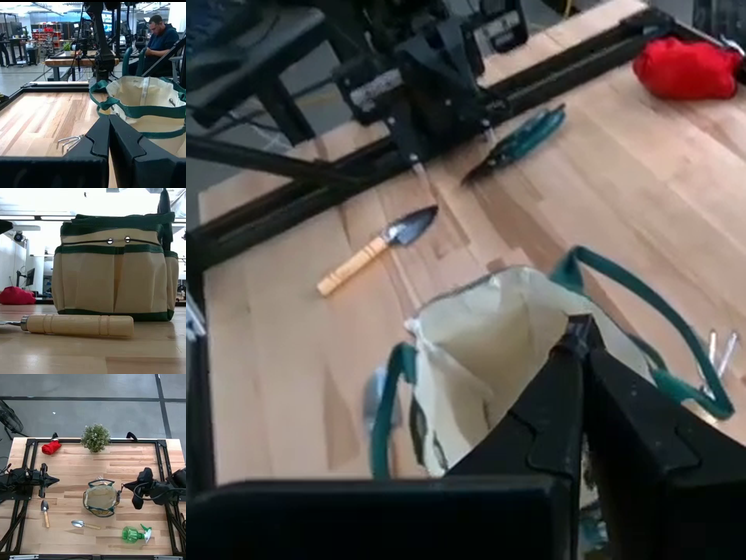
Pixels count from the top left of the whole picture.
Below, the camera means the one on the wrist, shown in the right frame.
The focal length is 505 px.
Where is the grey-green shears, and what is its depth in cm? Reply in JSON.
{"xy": [518, 139], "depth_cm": 65.9}
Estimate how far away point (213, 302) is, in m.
0.616
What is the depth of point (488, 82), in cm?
77.1
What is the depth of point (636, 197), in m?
0.575
